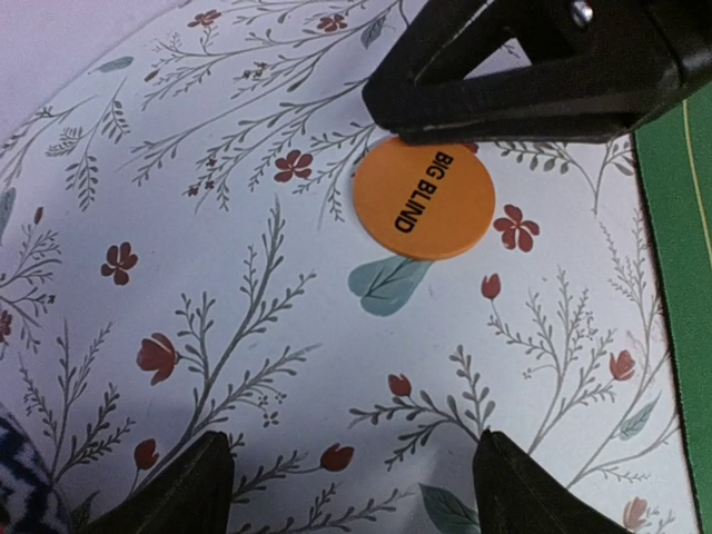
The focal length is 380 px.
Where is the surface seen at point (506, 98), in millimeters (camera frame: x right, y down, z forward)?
(37, -39, 81)

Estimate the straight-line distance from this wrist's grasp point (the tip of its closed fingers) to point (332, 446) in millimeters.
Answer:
8

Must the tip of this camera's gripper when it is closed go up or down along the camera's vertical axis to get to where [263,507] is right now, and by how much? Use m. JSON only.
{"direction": "down", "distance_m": 0.020}

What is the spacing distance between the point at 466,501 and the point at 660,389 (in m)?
0.08

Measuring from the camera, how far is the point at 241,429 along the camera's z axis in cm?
10.1

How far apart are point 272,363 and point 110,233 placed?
8.3cm

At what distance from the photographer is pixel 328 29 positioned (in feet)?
0.53

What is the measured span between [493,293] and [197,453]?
0.312 ft

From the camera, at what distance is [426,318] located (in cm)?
11.1

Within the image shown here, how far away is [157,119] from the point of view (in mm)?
145

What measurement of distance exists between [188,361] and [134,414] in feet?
0.09

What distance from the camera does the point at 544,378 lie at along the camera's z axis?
10.3cm

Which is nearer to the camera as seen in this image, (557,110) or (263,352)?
(557,110)

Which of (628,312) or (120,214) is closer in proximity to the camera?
(628,312)

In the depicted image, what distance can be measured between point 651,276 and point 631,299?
1.5 cm

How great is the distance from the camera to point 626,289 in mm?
111

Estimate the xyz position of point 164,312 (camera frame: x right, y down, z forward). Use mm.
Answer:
(-63, 17, 115)

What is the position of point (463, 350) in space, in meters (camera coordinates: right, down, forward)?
(0.033, 0.026, 0.107)

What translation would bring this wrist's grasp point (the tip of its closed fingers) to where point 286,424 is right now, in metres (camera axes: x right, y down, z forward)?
(-0.019, -0.005, 0.008)

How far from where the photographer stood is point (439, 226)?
119 millimetres

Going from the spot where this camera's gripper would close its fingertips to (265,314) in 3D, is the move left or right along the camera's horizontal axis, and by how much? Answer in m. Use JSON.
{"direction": "left", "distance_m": 0.027}

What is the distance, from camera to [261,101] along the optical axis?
14.4cm

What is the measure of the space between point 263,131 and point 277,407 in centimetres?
10.0

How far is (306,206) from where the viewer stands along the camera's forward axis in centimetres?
12.6

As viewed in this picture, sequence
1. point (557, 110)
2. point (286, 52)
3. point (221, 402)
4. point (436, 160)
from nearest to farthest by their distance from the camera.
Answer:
point (557, 110) < point (221, 402) < point (436, 160) < point (286, 52)

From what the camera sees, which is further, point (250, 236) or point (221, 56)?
point (221, 56)

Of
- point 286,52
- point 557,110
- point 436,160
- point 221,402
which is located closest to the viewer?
point 557,110
